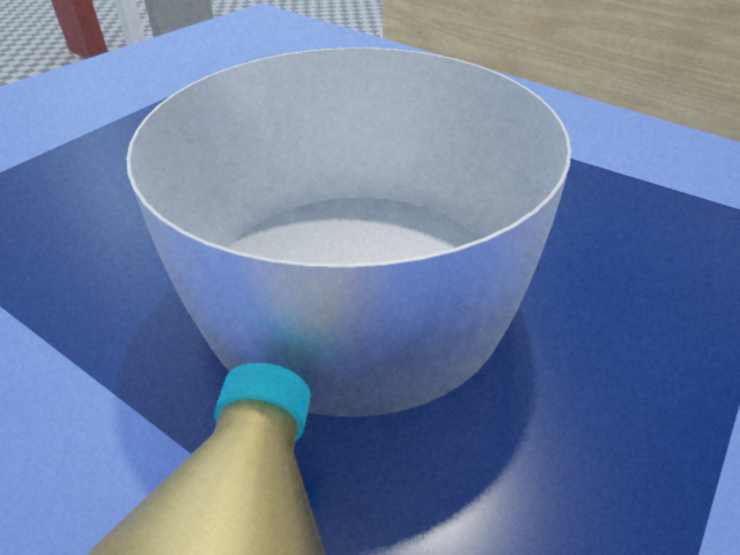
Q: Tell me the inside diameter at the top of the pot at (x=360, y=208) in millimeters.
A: 167
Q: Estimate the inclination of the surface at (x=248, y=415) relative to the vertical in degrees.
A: 89
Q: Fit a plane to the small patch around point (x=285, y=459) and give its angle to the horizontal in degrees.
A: 57
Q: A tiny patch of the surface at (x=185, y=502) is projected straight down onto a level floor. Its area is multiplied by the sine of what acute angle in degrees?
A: 63
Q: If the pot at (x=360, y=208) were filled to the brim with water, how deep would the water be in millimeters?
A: 84
